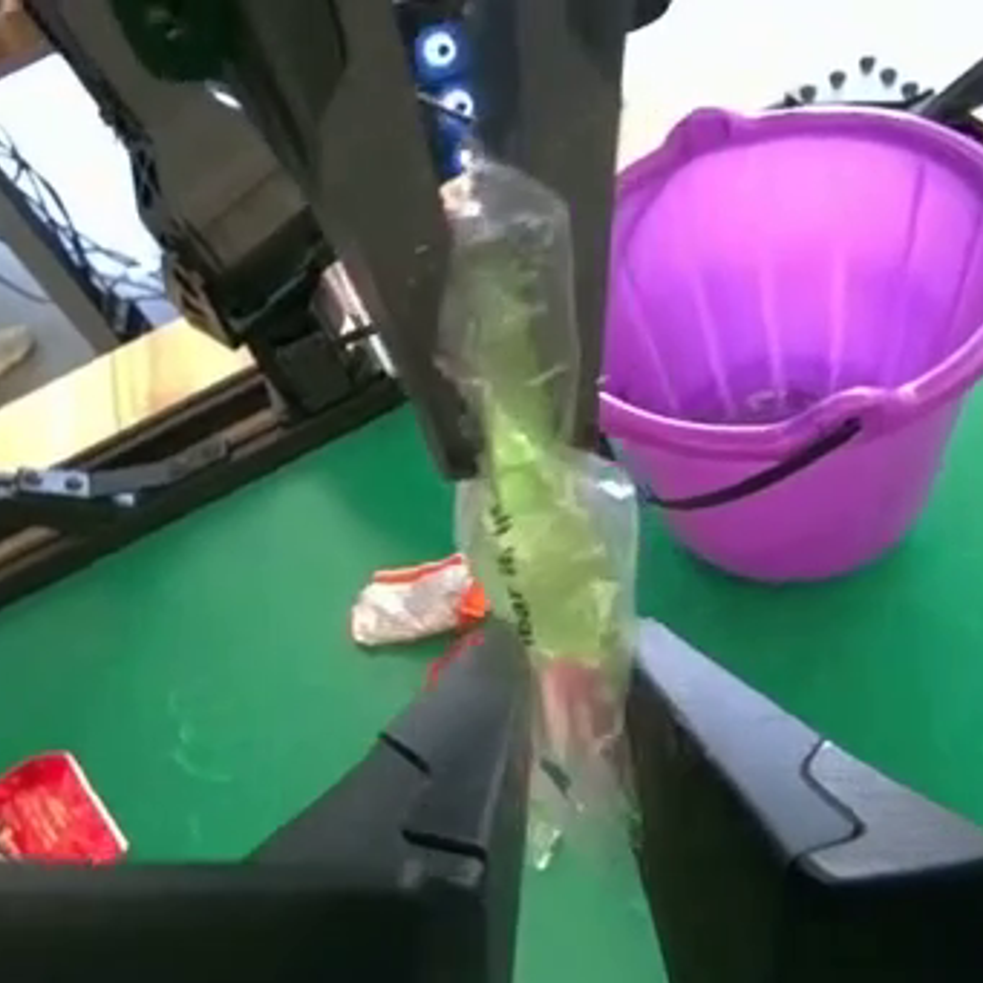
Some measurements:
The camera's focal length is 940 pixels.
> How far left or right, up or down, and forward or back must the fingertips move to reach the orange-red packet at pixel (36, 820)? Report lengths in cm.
left 22.3, down 22.7, forward 25.5
